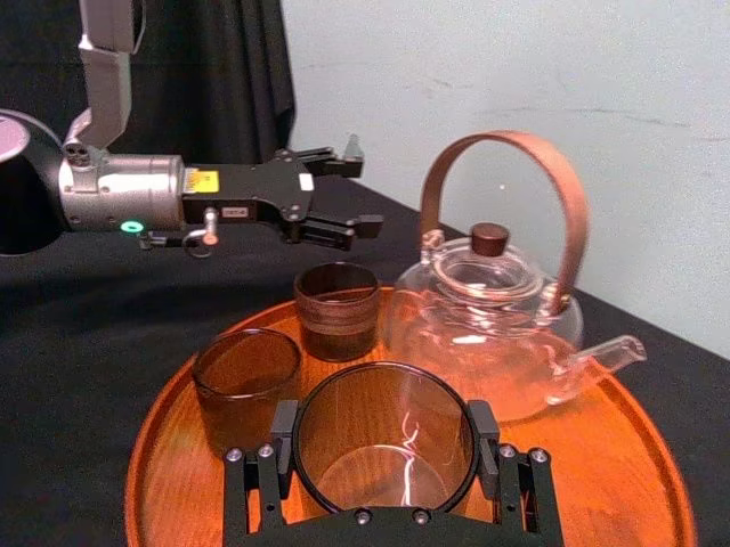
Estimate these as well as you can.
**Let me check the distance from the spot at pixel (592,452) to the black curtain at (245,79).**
About 96.0 centimeters, straight-line.

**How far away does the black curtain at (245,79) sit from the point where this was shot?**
The black curtain at (245,79) sits about 96.4 centimeters away.

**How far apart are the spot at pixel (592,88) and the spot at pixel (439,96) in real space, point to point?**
Around 22.6 centimeters, point to point.

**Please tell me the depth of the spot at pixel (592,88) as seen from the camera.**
Roughly 43.2 centimeters.

